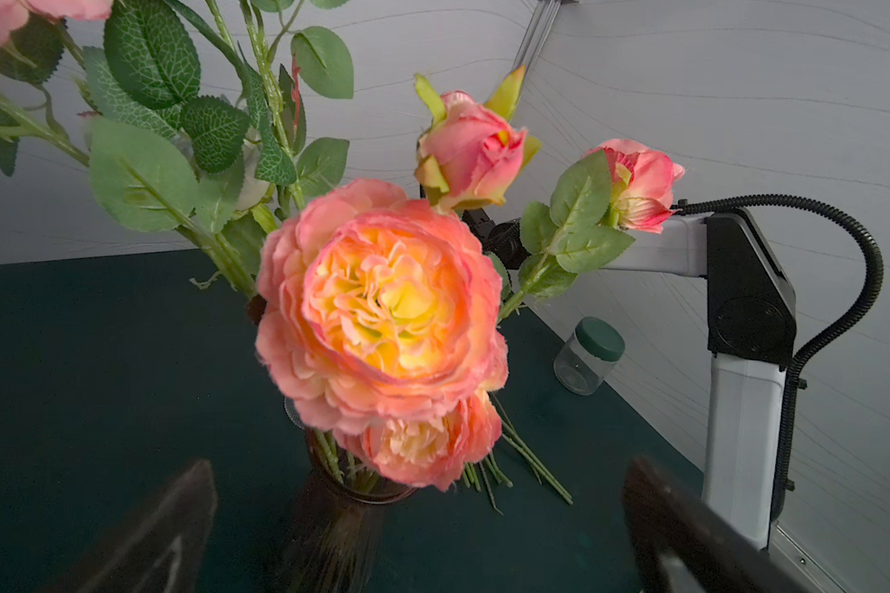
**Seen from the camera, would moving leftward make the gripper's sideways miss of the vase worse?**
No

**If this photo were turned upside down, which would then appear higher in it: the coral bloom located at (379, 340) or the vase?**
The vase

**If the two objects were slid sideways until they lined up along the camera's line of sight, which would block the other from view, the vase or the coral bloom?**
The coral bloom

